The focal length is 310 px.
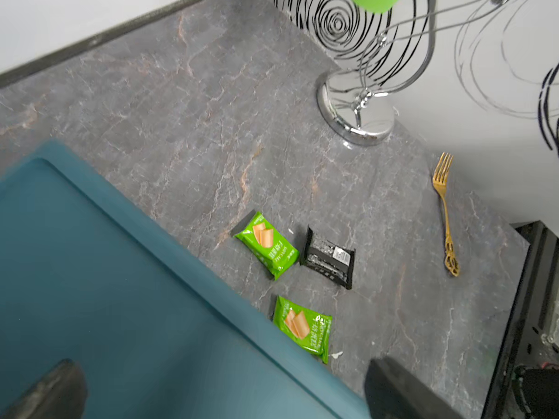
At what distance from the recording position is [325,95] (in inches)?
21.96

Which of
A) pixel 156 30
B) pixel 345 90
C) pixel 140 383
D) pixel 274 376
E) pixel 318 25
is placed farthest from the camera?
pixel 318 25

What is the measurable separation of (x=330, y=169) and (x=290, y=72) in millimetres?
191

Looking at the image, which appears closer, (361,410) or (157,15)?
(361,410)

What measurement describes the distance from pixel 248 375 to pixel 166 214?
274 millimetres

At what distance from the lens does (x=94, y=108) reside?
0.377 meters

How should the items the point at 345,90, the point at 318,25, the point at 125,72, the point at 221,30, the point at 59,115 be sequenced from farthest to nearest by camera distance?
the point at 318,25, the point at 345,90, the point at 221,30, the point at 125,72, the point at 59,115

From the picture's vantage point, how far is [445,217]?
576mm

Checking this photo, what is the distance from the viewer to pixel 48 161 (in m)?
0.124

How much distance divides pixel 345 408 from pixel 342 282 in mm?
292

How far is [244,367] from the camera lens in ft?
0.438

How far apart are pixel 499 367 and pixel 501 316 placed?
0.076 m

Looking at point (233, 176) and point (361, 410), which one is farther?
point (233, 176)

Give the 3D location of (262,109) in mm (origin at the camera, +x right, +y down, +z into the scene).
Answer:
(-31, -153, 503)

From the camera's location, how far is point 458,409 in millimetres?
443

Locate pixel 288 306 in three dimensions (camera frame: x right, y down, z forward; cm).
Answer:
(0.7, 10.7, 37.9)

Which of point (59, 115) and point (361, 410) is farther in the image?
point (59, 115)

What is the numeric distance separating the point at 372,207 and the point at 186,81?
0.344 meters

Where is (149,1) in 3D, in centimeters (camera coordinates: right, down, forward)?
(-22.5, -33.8, 49.0)

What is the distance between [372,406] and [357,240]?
38.8cm

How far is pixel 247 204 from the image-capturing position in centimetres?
42.4

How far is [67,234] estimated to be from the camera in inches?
4.71

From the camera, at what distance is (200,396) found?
12.2cm
